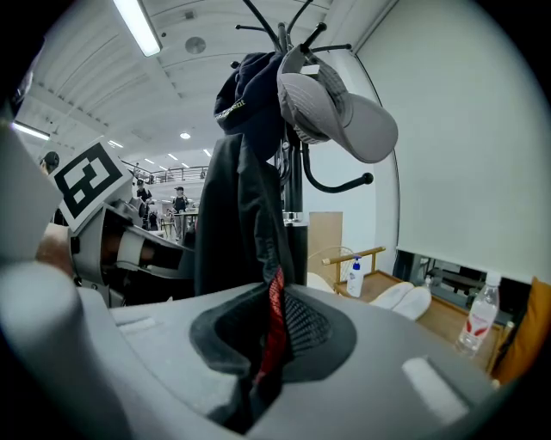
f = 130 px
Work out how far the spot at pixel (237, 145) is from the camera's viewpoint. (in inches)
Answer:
4 inches
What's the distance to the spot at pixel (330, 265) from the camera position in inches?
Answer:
44 inches
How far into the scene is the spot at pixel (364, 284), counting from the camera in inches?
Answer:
20 inches
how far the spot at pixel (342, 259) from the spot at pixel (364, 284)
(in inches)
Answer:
7 inches
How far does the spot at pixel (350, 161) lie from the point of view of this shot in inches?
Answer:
33 inches
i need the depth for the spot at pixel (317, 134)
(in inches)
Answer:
6 inches
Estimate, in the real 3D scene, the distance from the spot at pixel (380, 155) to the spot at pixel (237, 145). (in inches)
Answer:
6 inches
